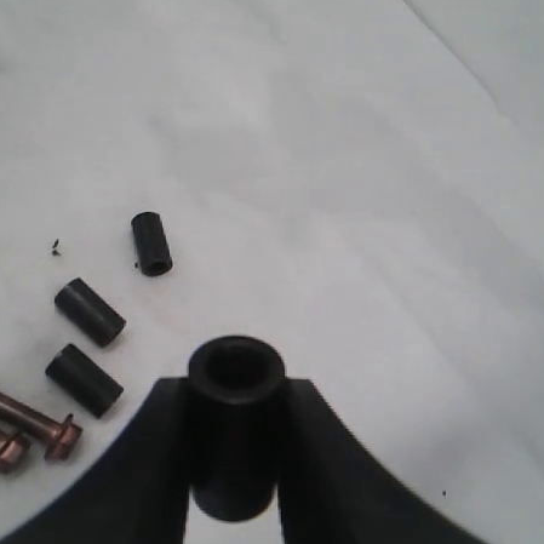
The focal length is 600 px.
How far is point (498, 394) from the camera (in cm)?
40.2
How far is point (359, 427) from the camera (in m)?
0.34
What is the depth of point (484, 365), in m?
0.41
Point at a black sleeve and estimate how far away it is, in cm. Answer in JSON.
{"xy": [235, 451], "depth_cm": 10.5}
